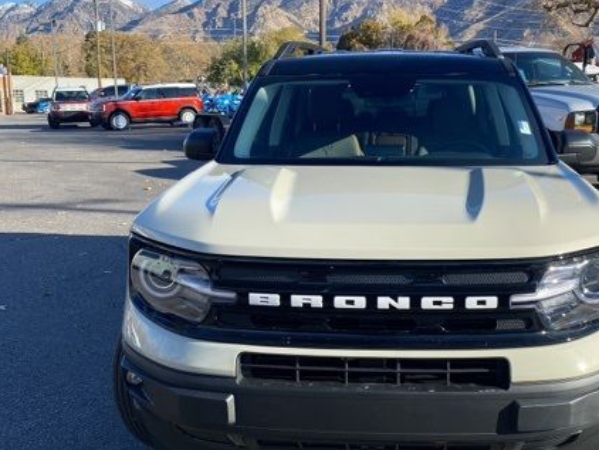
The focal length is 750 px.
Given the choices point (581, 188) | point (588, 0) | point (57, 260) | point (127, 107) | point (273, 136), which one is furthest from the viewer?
point (127, 107)

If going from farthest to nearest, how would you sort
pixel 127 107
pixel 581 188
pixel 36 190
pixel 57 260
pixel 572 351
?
pixel 127 107, pixel 36 190, pixel 57 260, pixel 581 188, pixel 572 351

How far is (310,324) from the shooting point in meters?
2.51

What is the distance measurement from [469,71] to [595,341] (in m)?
2.13

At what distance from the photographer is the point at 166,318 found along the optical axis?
2.66 meters

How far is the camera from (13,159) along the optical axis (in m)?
17.8

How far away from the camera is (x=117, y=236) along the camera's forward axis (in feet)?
27.2

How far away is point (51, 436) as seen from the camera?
146 inches

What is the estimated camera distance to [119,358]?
9.38 feet

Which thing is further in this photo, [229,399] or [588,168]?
[588,168]

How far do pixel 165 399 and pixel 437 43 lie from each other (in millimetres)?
42591

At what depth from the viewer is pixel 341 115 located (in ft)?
13.5

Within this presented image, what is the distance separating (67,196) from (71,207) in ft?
3.77

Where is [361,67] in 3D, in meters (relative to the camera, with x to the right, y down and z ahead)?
(0.35, -0.90, 4.30)

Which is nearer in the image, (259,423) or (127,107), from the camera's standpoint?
(259,423)

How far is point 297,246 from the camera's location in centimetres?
250

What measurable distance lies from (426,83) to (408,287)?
2.01 metres

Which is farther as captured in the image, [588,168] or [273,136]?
[588,168]

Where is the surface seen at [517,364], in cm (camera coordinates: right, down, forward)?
(71, 45, 239)

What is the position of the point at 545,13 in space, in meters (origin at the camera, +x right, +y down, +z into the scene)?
(9.11, -7.84, 27.43)

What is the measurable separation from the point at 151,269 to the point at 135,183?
10.1m

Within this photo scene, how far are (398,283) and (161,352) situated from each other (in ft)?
2.79

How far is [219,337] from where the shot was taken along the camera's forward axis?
100 inches
